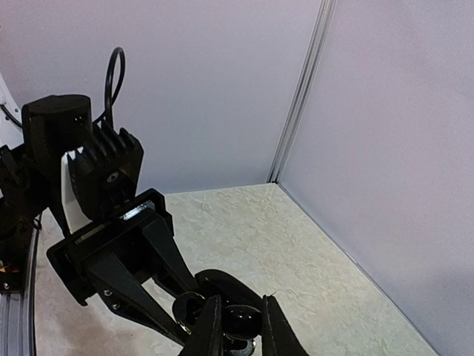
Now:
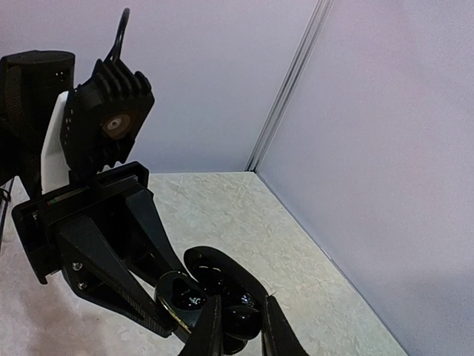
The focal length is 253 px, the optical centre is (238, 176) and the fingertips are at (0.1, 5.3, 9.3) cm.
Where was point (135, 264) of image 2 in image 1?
[161, 281]
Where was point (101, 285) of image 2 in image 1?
[128, 306]
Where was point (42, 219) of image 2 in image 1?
[72, 258]
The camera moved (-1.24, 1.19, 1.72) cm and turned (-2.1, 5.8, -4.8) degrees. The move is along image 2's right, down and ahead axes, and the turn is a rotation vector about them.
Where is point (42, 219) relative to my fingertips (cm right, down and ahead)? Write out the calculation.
In image 1: (72, 258)
Lens distortion: too large to triangulate
Estimated depth ≈ 10.7 cm
Right of the camera ≈ -10.6 cm
Down from the camera ≈ 2.3 cm
Offset = (right, down, depth) − fingertips = (-10.6, 2.3, 10.7) − (0.1, 5.3, 9.3) = (-10.7, -3.0, 1.4) cm
Between the fingers? no
